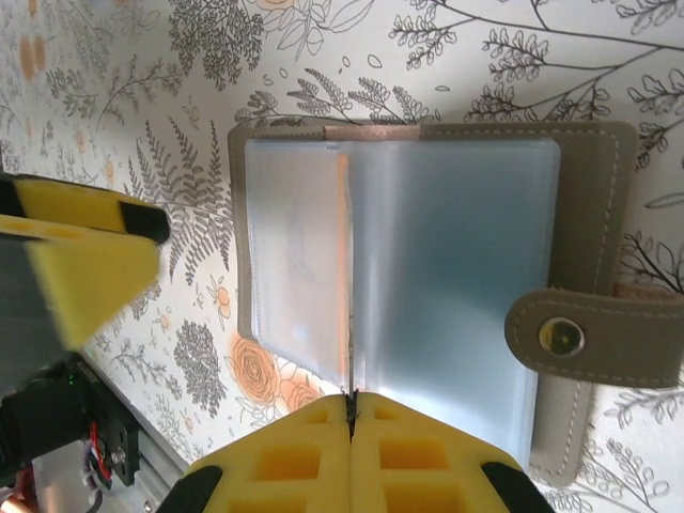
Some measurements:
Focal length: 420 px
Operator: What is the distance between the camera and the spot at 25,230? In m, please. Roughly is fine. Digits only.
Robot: 0.12
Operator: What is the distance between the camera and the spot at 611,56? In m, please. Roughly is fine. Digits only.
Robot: 0.10
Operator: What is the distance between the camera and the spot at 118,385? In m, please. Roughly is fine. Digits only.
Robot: 0.37
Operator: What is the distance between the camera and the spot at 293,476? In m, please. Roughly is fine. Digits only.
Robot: 0.07
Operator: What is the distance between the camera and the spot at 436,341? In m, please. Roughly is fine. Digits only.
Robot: 0.13
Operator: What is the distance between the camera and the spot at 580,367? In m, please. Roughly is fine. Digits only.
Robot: 0.10
